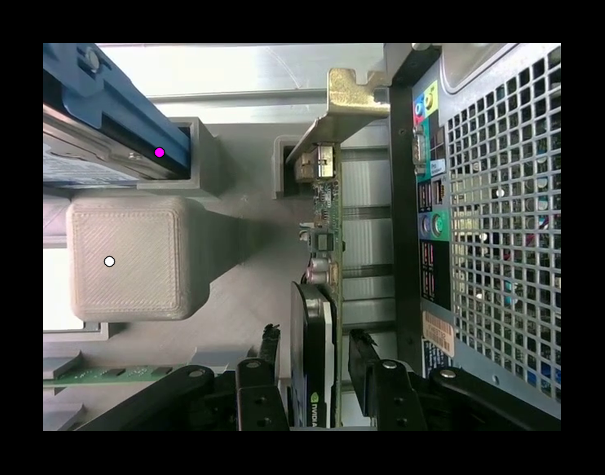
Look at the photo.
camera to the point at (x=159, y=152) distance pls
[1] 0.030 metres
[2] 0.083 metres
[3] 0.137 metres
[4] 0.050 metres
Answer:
[3] 0.137 metres
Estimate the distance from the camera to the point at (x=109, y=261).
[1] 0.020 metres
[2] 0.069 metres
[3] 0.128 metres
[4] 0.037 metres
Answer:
[2] 0.069 metres
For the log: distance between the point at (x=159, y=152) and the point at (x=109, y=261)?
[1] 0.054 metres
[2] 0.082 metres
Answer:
[2] 0.082 metres
